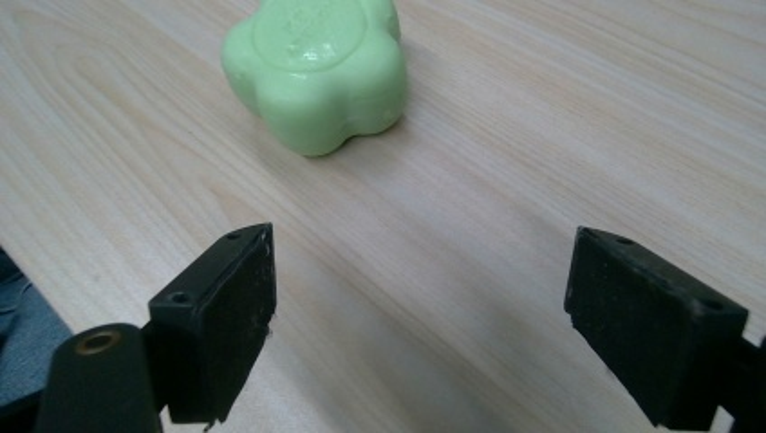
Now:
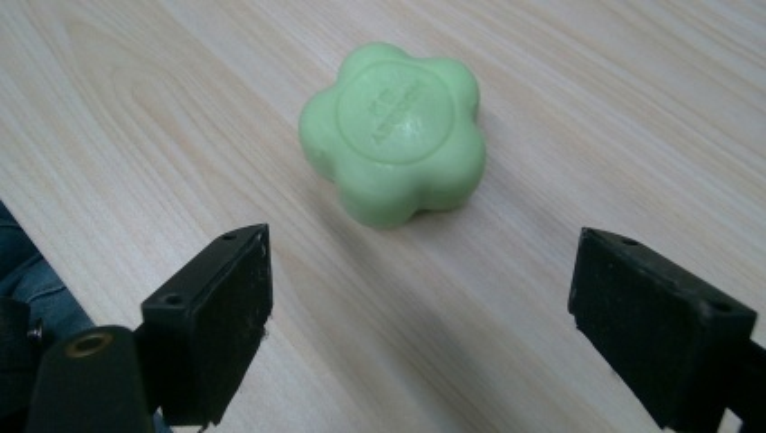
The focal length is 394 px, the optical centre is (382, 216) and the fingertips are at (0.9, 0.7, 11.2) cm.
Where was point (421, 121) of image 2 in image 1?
[334, 32]
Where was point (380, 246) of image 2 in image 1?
[318, 178]
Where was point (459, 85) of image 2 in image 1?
[372, 0]
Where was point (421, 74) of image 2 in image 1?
out of view
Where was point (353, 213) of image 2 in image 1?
[282, 139]
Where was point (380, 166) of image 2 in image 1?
[295, 76]
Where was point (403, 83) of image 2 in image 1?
[317, 4]
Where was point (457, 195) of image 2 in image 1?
[378, 102]
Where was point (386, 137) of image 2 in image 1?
[300, 49]
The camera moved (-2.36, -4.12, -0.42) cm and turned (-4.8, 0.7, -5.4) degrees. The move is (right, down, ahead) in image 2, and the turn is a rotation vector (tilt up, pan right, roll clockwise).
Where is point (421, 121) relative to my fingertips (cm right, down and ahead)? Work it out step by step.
In image 1: (334, 32)
Lens distortion: small
Corrected for the turn = (334, 32) rotated by (4.8, -0.7, 5.4) degrees = (347, -14)
Disparity in y = -14 − 121 = -135 px
Pixels from centre = -14 − 216 = -230 px
Depth = (focal length × move down − pixels from centre × move ahead) ÷ disparity = (394 × (-4.12) − (-230) × (-0.42)) ÷ (-135) = (-1623.28 − 96.6) ÷ (-135) = -1719.88 ÷ (-135) = 12.7 cm
Right of the camera = (x − centre x) × depth ÷ focal length = (421 − 382) × 12.7 ÷ 394 = 1.3 cm
Down from the camera = (y − centre y) × depth ÷ focal length = (121 − 216) × 12.7 ÷ 394 = -3.1 cm
Offset = (right, down, depth) − fingertips = (1.3, -3.1, 12.7) − (0.9, 0.7, 11.2) = (0.4, -3.8, 1.5) cm
Between the fingers? no
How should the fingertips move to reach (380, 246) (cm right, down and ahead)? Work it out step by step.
In image 1: (318, 178)
Lens distortion: small
Corrected for the turn = (318, 178) rotated by (4.8, -0.7, 5.4) degrees = (318, 138)
Disparity in y = 138 − 246 = -108 px
Pixels from centre = 138 − 216 = -78 px
Depth = (focal length × move down − pixels from centre × move ahead) ÷ disparity = (394 × (-4.12) − (-78) × (-0.42)) ÷ (-108) = (-1623.28 − 32.76) ÷ (-108) = -1656.04 ÷ (-108) = 15.3 cm
Right of the camera = (x − centre x) × depth ÷ focal length = (380 − 382) × 15.3 ÷ 394 = -0.1 cm
Down from the camera = (y − centre y) × depth ÷ focal length = (246 − 216) × 15.3 ÷ 394 = 1.2 cm
Offset = (right, down, depth) − fingertips = (-0.1, 1.2, 15.3) − (0.9, 0.7, 11.2) = (-1.0, 0.5, 4.1) cm
Between the fingers? no
